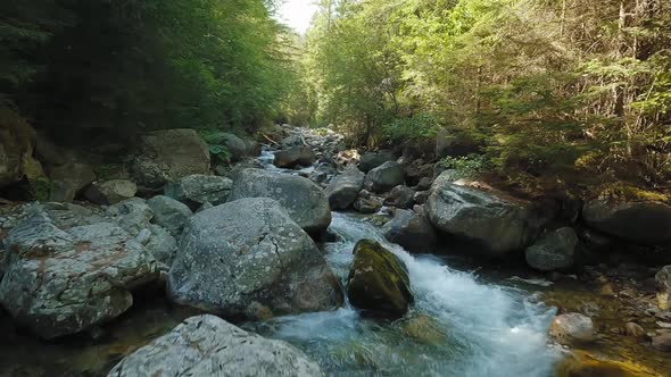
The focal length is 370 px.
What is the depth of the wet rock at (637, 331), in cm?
435.9
